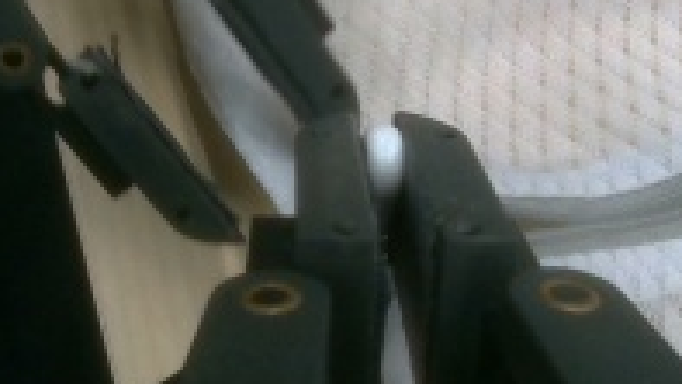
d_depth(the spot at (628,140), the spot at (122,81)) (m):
0.034
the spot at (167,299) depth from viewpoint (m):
0.151
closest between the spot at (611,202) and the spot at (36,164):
spot at (611,202)
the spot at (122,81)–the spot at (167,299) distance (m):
0.050
